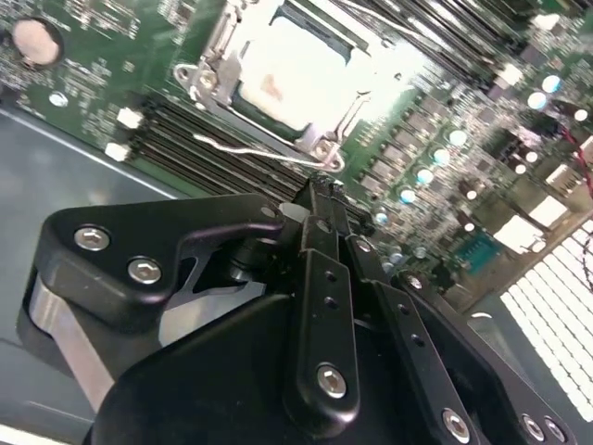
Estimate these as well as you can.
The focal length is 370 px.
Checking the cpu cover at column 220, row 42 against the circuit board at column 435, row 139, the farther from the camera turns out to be the circuit board.
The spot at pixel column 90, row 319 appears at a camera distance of 6.7 centimeters.
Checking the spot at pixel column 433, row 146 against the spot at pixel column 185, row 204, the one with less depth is the spot at pixel column 185, row 204.
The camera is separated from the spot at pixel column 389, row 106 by 19.4 centimeters.
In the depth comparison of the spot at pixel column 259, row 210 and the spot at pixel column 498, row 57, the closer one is the spot at pixel column 259, row 210.
